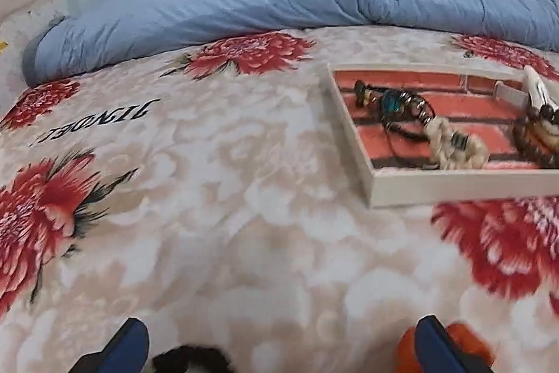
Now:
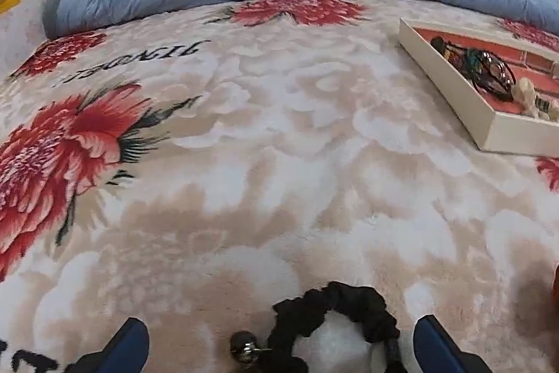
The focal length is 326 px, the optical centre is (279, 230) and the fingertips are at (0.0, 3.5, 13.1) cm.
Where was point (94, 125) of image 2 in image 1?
[57, 197]
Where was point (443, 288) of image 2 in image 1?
[287, 348]
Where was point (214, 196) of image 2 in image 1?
[131, 270]
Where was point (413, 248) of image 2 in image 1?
[267, 314]
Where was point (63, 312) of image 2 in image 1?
[36, 354]
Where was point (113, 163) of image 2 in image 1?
[68, 237]
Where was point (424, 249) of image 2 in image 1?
[277, 314]
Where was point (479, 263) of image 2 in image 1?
[330, 325]
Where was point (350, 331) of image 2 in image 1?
out of view
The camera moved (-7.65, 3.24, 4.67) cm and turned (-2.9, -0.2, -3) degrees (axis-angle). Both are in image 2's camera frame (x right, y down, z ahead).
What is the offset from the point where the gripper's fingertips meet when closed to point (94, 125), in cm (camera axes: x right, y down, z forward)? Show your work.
Same point in image 1: (57, 197)
Lens distortion: too large to triangulate
Depth ≈ 26.3 cm
Right of the camera ≈ -17.6 cm
Down from the camera ≈ -10.0 cm
From the fingertips = (right, down, depth) − fingertips = (-17.6, -10.0, 26.3) − (0.0, 3.5, 13.1) = (-17.6, -13.5, 13.2) cm
Would closing now pinch that exact spot? no
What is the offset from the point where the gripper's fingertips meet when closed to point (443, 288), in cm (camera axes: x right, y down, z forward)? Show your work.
Same point in image 1: (287, 348)
Lens distortion: too large to triangulate
Depth ≈ 14.1 cm
Right of the camera ≈ 7.9 cm
Down from the camera ≈ 2.8 cm
From the fingertips = (right, down, depth) − fingertips = (7.9, 2.8, 14.1) − (0.0, 3.5, 13.1) = (7.9, -0.7, 1.0) cm
Would closing now pinch that exact spot? no
